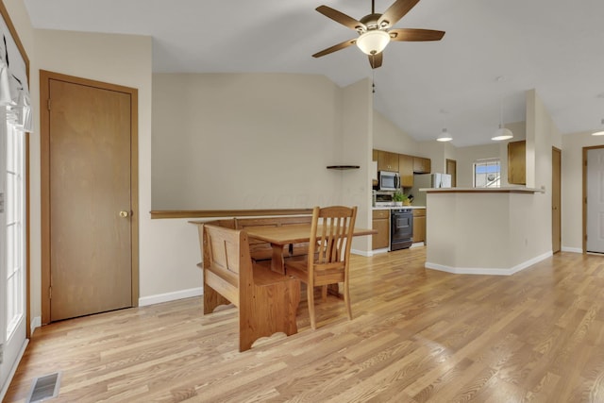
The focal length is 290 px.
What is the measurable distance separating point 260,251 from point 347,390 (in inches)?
66.7

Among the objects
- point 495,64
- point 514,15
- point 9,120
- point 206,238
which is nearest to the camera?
point 9,120

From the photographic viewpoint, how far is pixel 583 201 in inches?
216

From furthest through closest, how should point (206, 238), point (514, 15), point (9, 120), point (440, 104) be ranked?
point (440, 104) > point (514, 15) > point (206, 238) > point (9, 120)

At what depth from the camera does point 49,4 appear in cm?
218

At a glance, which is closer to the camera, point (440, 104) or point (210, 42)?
point (210, 42)

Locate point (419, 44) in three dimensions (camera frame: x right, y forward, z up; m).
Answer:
(1.57, 3.85, 2.09)

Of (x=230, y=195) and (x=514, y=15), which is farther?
(x=230, y=195)

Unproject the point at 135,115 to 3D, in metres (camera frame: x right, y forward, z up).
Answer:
(-1.57, 2.72, 0.81)

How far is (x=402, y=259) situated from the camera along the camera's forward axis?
4848 millimetres

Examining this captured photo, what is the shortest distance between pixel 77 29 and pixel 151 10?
631mm

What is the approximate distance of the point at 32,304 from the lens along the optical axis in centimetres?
227

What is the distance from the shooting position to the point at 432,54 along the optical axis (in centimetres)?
399

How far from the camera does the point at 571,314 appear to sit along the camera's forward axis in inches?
101

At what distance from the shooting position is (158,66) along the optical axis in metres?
3.90

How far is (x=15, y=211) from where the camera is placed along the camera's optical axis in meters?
2.01

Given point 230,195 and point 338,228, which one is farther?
point 230,195

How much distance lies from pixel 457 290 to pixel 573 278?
1.82m

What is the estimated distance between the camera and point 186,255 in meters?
2.97

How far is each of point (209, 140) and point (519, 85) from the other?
15.8 feet

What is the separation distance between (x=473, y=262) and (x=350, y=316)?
2.46 metres

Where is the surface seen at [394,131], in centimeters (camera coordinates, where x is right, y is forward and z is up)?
(211, 659, 160)

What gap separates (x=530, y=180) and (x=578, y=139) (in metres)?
2.25
